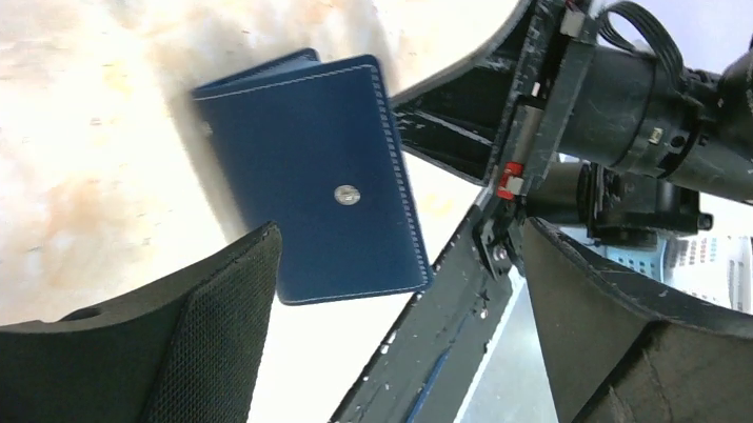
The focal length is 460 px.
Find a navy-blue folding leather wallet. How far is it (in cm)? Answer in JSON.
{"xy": [305, 136], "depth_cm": 17.6}
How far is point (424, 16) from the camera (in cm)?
32.4
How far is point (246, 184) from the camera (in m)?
0.190
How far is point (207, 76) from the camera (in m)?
0.195
